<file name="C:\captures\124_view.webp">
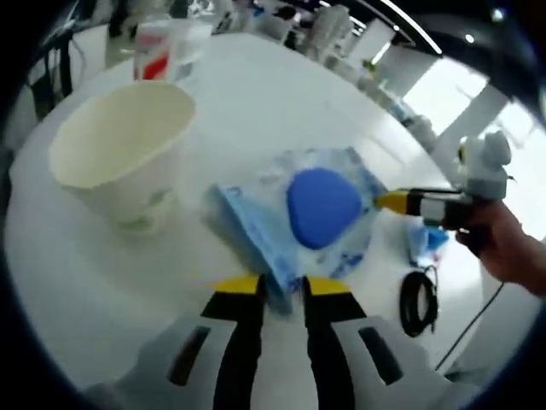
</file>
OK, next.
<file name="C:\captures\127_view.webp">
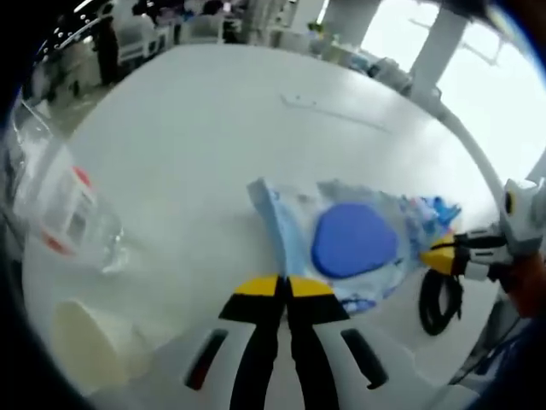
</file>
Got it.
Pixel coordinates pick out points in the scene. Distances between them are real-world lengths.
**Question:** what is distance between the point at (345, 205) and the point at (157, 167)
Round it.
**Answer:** about 21 centimeters

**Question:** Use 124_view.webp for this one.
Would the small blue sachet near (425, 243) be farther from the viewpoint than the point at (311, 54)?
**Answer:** no

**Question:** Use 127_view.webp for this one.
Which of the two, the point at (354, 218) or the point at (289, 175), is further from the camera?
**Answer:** the point at (289, 175)

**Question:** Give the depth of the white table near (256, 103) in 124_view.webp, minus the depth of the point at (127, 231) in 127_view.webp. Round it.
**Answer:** 12 centimeters

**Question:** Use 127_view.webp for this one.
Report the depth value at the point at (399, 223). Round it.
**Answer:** about 19 centimeters

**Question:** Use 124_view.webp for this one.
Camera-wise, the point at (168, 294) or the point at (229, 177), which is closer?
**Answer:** the point at (168, 294)

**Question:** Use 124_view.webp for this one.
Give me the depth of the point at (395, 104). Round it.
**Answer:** about 207 centimeters

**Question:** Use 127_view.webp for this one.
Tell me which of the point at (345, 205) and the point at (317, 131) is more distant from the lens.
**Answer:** the point at (317, 131)

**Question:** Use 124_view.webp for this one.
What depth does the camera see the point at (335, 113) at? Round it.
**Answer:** about 35 centimeters

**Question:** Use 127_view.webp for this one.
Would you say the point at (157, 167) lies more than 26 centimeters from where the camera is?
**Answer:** no

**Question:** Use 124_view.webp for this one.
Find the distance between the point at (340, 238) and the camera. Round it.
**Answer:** about 16 centimeters

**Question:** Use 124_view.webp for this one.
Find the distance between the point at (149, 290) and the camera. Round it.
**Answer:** about 8 centimeters

